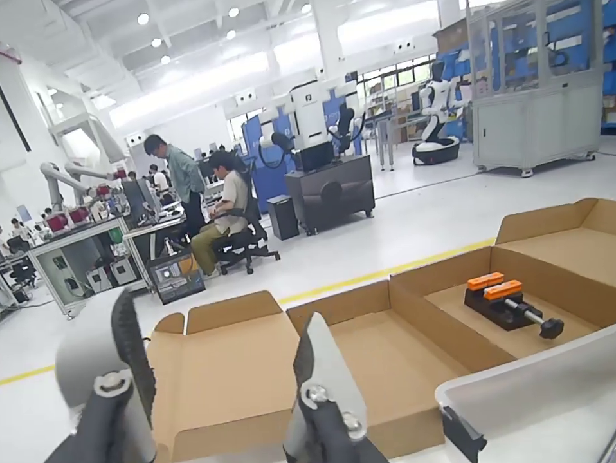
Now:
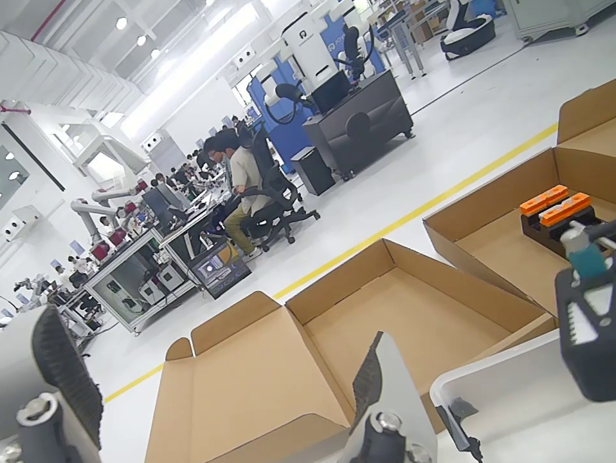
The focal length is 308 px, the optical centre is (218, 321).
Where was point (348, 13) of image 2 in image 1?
[350, 94]
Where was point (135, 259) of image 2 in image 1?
[91, 242]
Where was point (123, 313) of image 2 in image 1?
[62, 293]
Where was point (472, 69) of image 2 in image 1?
[431, 178]
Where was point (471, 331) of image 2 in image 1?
[425, 362]
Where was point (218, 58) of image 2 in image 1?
[221, 88]
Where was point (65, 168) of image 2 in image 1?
[38, 130]
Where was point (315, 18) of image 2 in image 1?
[322, 88]
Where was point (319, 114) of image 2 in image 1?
[302, 170]
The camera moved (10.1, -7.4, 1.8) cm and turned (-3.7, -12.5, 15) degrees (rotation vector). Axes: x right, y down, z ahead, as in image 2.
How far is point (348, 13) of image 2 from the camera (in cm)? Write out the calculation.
Same point in image 1: (350, 94)
Lens distortion: too large to triangulate
Depth ≈ 260.6 cm
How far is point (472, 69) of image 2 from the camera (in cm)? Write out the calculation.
Same point in image 1: (431, 178)
Lens distortion: too large to triangulate
Depth ≈ 315.9 cm
